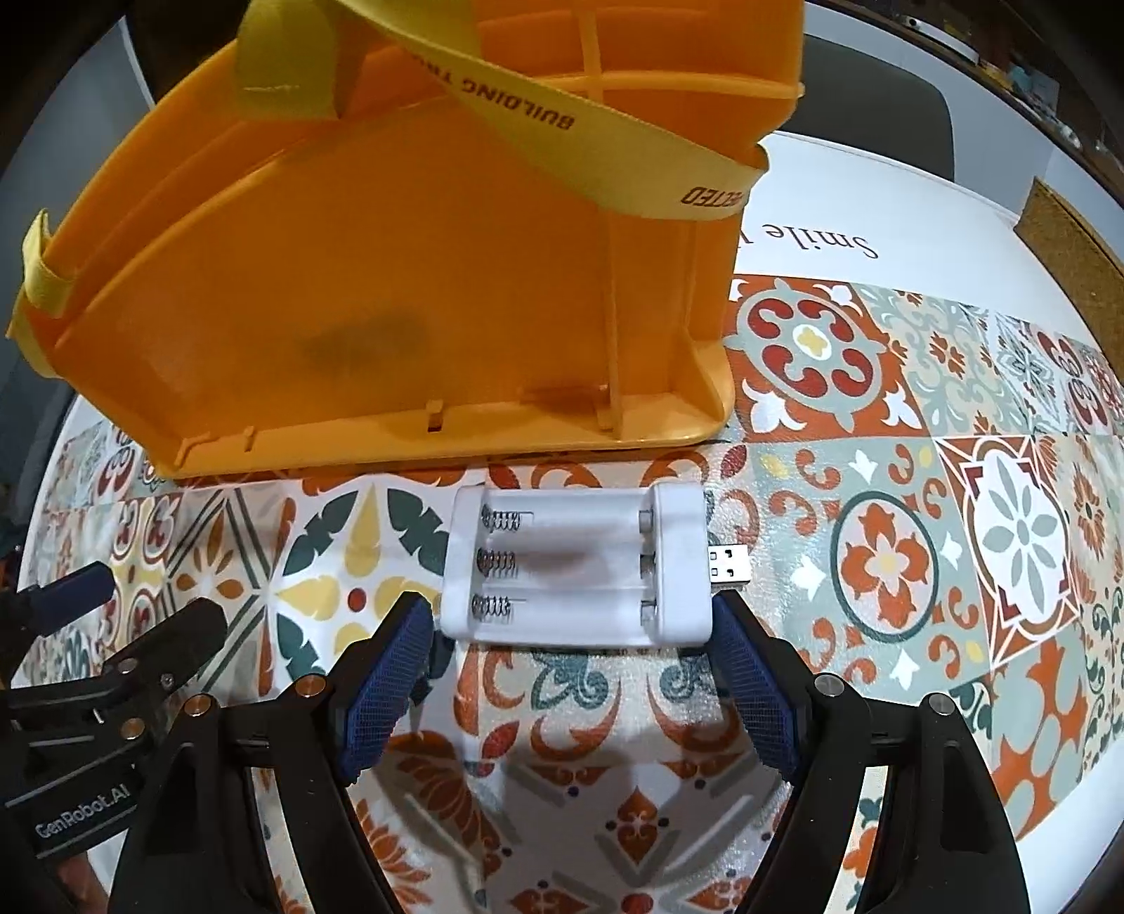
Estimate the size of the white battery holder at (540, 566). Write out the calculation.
Real size: about 7.3 cm
Opposite edges: (444, 569), (709, 562)
Size in the image = sqrt((709 - 444)^2 + (569 - 562)^2) = 265 px
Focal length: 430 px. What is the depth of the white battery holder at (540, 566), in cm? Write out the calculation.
Distance = focal length * real size / size in the image = 430 * 7.3 / 265 = 11.8 cm
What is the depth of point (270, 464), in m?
0.147
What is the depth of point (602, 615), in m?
0.118
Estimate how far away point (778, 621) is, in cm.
11.6
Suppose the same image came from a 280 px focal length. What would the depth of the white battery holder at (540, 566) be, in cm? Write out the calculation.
Distance = focal length * real size / size in the image = 280 * 7.3 / 265 = 7.7 cm
